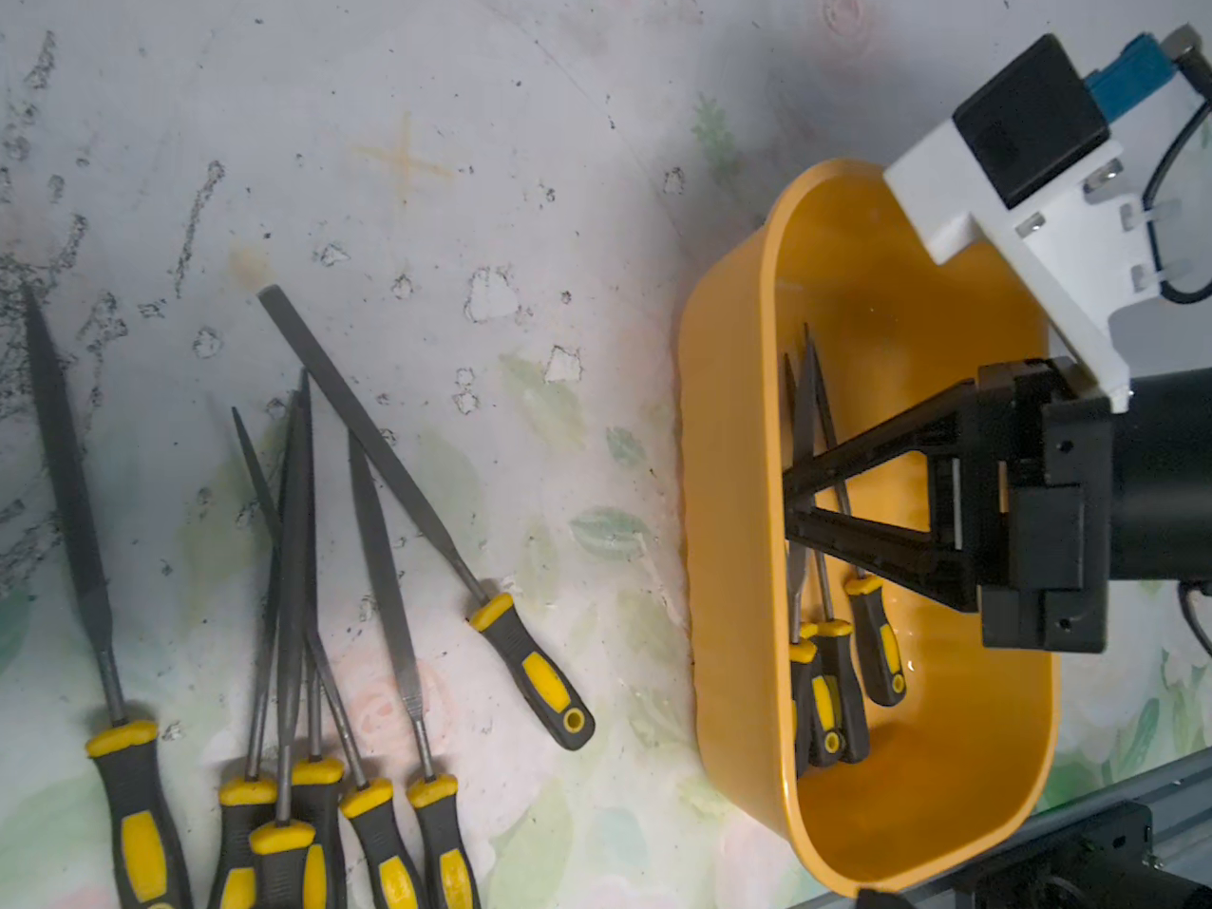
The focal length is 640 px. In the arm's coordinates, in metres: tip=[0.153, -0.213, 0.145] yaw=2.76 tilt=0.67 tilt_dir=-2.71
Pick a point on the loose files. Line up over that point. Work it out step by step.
Loose files: at (315, 723)
Where the gripper would land: (384, 692)
Error right in the picture ≈ -0.022 m
Error up in the picture ≈ -0.006 m
Picture right, in the arm's axes = (cos(yaw), sin(yaw)) = (cos(2.76), sin(2.76)) = (-0.928, 0.372)
Picture up, in the arm's axes = (-sin(yaw), cos(yaw)) = (-0.372, -0.928)
Move = error right * picture right + error up * picture up = -0.022 * (-0.928, 0.372) + (-0.006) * (-0.372, -0.928) = (0.023, -0.003) m
Goal = tip + move = (0.153, -0.213) + (0.023, -0.003) = (0.176, -0.216) m
Distance to move = sqrt(0.023^2 + (-0.003)^2) = 0.023 m
Lined up already (within 0.02 m)? 0.023 >= 0.02, so no
